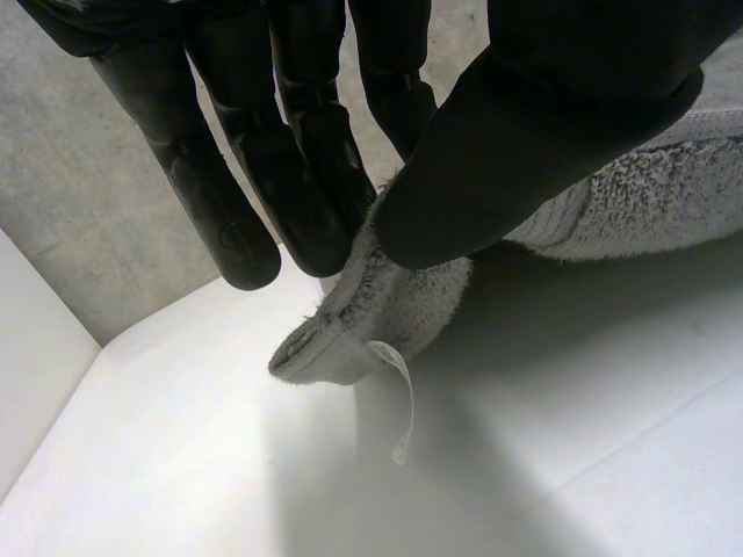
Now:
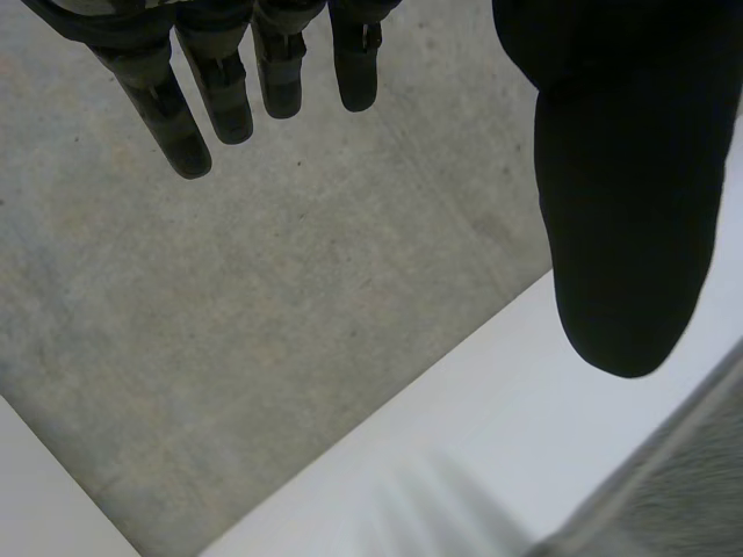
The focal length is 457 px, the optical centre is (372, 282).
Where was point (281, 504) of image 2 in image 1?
[209, 291]
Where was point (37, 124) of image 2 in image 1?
out of view
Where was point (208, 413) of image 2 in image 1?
[146, 202]
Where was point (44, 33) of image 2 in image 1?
out of view
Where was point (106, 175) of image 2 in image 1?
out of view
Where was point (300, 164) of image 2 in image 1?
out of view
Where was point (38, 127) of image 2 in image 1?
out of view
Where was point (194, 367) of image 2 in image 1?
[135, 154]
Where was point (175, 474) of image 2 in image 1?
[112, 253]
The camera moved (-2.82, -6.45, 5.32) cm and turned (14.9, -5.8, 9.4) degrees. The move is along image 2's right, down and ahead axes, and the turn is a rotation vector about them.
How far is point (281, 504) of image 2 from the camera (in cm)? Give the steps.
Match in image 1: (209, 291)
Lens distortion: small
With the camera's turn undone = (209, 291) rotated by (-14.9, 5.8, -9.4) degrees = (267, 434)
Shift in y = 434 - 504 = -70 px
Pixels from centre = 434 - 282 = 152 px
Depth = (focal length · move down - pixels from centre · move ahead) / shift = (457 · (-6.45) - 152 · 5.32) / (-70) = (-2947.65 - 808.64) / (-70) = -3756.29 / (-70) = 53.7 cm
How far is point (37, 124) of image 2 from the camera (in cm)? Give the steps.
Match in image 1: out of view, so can't triangulate
Depth by eye ≈ 51.9 cm
